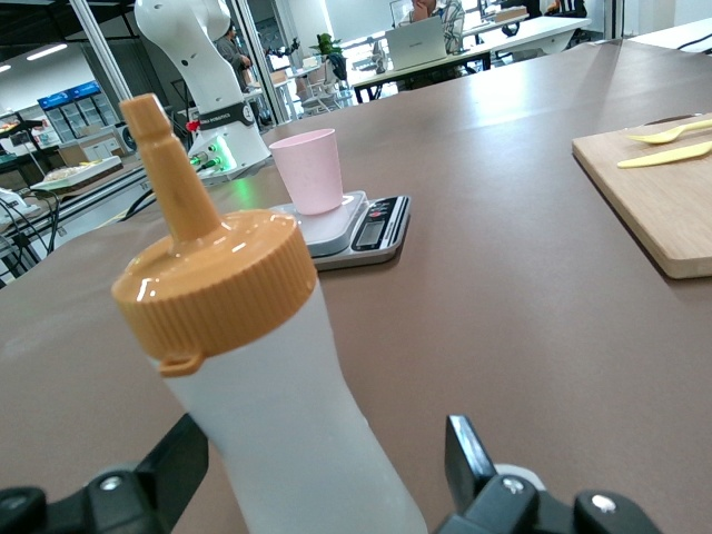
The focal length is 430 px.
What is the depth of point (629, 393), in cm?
22.8
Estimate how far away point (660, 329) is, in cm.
26.1
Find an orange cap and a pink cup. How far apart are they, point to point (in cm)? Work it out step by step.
Orange cap: pixel (211, 288), depth: about 9.4 cm
Pink cup: pixel (305, 156), depth: about 45.3 cm
Difference across the image: about 12.5 cm
Depth difference = 45.3 - 9.4 = 35.9 cm
Total distance = sqrt(difference across the image^2 + depth difference^2) = sqrt(12.5^2 + 35.9^2) = 38.0 cm
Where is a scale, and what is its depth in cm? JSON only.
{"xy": [362, 233], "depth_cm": 45.8}
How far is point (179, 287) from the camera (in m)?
0.094
